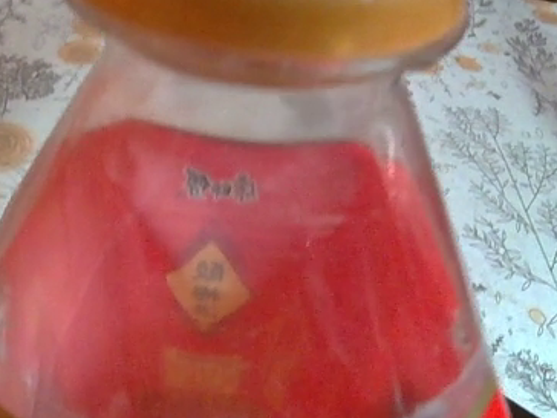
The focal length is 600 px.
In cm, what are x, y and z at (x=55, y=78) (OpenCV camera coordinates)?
(-14.1, -8.3, 36.2)

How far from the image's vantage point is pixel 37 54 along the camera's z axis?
377mm

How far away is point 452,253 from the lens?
319mm

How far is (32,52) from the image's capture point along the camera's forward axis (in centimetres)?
37.7

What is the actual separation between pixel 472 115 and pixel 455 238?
0.126 meters

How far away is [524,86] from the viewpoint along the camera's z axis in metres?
0.462

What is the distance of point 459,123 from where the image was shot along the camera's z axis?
411 millimetres

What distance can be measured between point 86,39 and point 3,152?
0.127m

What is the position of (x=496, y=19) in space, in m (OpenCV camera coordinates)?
(0.186, -0.164, 0.535)

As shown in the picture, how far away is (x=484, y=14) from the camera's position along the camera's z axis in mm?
539

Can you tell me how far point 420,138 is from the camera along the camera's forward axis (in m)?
0.393

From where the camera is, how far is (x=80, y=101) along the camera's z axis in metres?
0.332

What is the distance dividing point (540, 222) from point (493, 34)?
8.75 inches

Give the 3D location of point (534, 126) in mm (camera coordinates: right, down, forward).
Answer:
(172, -56, 427)

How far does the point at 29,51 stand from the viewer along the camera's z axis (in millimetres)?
378
